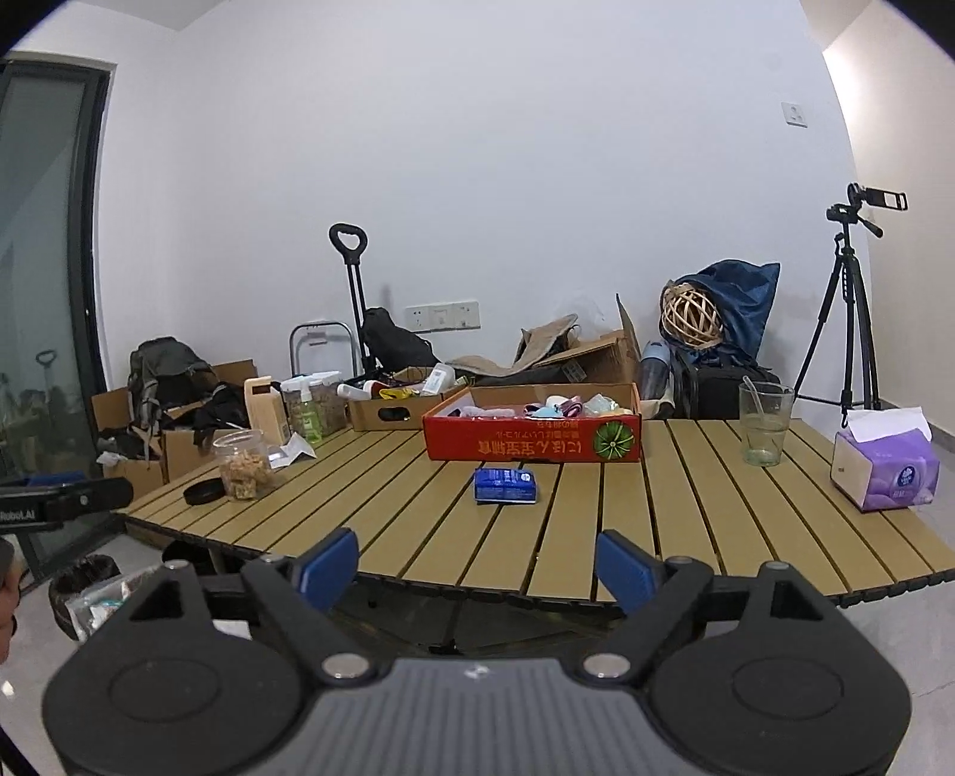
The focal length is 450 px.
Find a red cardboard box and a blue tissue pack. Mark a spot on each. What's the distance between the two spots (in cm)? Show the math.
Red cardboard box: pixel (532, 439), depth ≈ 63.1 cm
Blue tissue pack: pixel (506, 485), depth ≈ 51.7 cm
Difference across the image ≈ 6.7 cm
Depth difference = 63.1 - 51.7 = 11.4 cm
Total distance = √(difference across the image² + depth difference²) = √(6.7² + 11.4²) = 13.2 cm
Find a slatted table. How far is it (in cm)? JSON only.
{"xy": [597, 514], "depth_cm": 47.3}
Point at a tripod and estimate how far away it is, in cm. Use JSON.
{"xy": [848, 311], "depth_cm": 84.2}
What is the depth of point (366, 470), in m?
0.678
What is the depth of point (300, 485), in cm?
63.9
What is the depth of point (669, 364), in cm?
92.3
